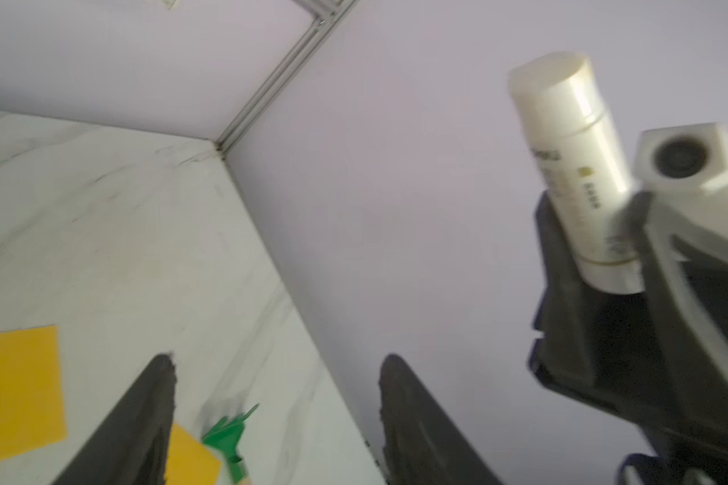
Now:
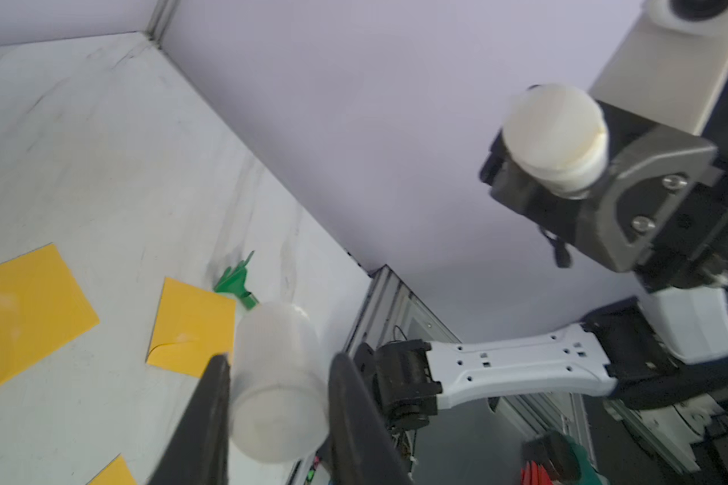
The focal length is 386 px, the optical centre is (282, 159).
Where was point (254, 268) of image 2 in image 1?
[253, 426]
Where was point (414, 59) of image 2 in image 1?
[475, 237]
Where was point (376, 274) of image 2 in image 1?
[391, 484]
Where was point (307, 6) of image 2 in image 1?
[372, 157]
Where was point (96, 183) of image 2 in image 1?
[121, 273]
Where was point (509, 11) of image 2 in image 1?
hidden
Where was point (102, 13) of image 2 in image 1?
[183, 117]
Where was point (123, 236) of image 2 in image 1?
[126, 340]
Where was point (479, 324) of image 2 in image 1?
out of view
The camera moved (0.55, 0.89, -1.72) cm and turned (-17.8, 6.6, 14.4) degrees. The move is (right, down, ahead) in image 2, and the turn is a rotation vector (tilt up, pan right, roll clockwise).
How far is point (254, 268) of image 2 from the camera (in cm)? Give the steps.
In image 1: (253, 426)
Lens distortion: small, but non-square pixels can throw off triangulation
Depth by eye ~ 63.1 cm
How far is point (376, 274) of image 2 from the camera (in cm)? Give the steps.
In image 1: (391, 484)
Lens distortion: small, but non-square pixels can throw off triangulation
Depth by eye ~ 84.1 cm
